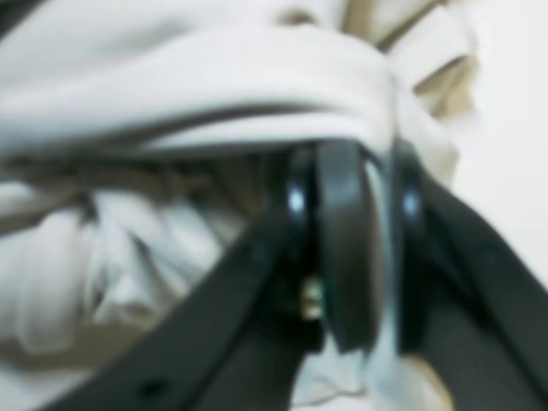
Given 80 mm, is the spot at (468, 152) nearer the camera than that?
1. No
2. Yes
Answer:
1
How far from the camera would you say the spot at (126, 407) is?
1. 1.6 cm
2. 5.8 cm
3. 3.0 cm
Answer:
2
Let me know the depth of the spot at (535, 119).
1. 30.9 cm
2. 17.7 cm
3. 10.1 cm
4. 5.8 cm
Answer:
2
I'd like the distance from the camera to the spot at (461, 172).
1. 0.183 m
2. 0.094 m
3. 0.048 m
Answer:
1
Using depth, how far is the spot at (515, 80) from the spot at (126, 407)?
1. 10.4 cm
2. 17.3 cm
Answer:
2
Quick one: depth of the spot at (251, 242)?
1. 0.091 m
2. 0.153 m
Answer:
1
